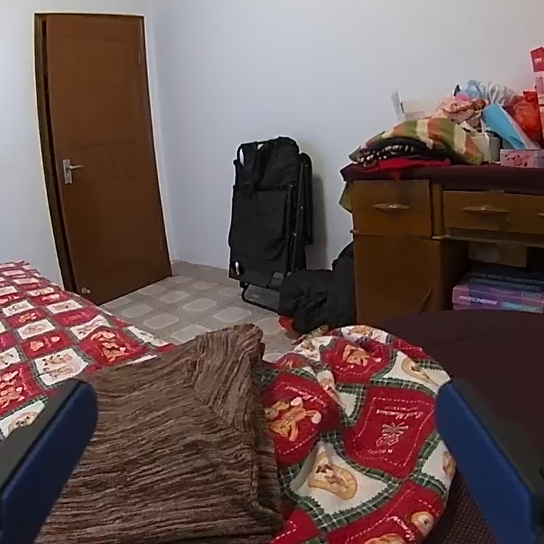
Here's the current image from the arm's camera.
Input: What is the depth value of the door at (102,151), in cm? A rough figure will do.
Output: About 262 centimeters.
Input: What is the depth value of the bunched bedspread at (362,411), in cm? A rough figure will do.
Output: About 39 centimeters.
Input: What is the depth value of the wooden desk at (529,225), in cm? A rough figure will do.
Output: About 93 centimeters.
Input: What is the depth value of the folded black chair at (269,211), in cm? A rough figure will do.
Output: About 216 centimeters.
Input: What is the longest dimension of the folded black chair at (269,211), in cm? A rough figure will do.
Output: About 82 centimeters.
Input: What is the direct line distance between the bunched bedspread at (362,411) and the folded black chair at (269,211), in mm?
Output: About 1825 millimeters.
